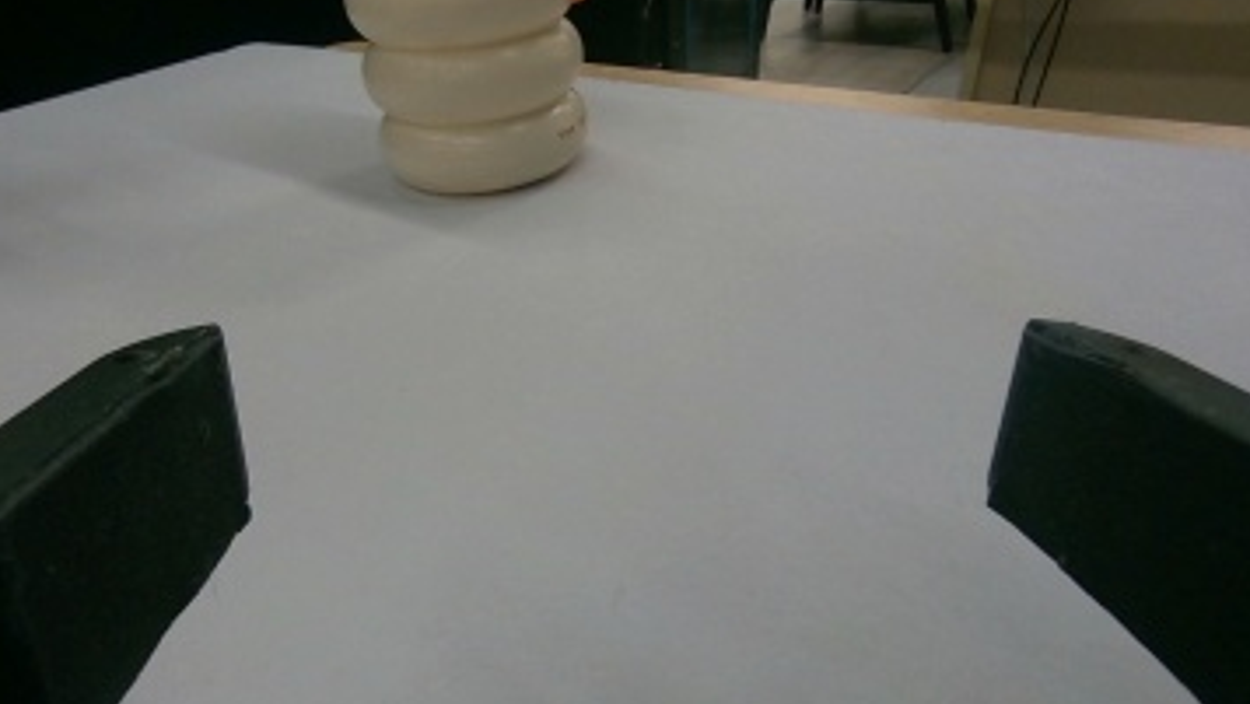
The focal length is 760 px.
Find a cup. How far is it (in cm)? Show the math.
Location: (470, 68)
Opposite edges: (362, 70), (579, 70)
Span in pixels = 579 - 362 = 217 px
True span: about 9.7 cm
Distance from the camera = focal length * true span / span in pixels = 760 * 9.7 / 217 = 34.0 cm
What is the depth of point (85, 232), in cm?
36.1
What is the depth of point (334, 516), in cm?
19.3
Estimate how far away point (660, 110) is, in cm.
44.2
